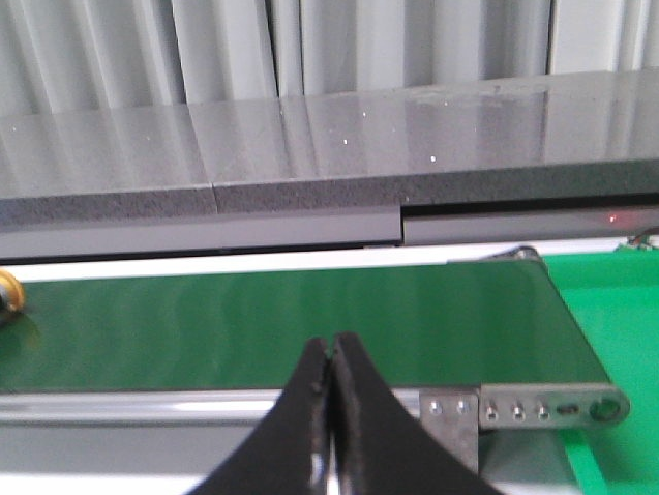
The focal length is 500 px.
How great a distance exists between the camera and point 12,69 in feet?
3.812

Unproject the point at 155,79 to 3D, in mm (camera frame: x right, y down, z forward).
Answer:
(-394, -381, 1152)

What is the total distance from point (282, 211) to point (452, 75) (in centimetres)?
63.0

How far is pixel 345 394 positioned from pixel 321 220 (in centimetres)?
52.7

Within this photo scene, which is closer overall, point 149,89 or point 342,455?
point 342,455

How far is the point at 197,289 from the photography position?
429 mm

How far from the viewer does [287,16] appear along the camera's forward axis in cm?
102.5

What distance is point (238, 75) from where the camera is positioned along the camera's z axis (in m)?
1.095

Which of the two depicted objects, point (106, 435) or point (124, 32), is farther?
point (124, 32)

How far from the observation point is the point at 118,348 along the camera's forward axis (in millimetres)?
369

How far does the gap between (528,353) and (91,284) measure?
36.6 centimetres

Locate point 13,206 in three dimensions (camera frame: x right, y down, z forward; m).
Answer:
(-0.388, -0.050, 0.631)

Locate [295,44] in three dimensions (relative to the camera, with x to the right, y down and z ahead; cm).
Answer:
(-7.1, -42.5, 105.4)

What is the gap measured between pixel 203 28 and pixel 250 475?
1145 mm

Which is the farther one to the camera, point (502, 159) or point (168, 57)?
point (168, 57)

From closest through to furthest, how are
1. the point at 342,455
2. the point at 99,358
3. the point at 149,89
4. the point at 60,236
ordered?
the point at 342,455, the point at 99,358, the point at 60,236, the point at 149,89

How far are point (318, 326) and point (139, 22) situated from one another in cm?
100.0

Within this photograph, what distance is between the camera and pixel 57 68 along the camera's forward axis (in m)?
1.128

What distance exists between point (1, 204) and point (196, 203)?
244 mm

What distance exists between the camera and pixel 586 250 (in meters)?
0.554

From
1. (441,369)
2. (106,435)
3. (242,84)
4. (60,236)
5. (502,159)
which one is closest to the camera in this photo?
(441,369)

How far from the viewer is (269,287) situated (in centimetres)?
41.8

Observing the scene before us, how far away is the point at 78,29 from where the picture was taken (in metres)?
1.127
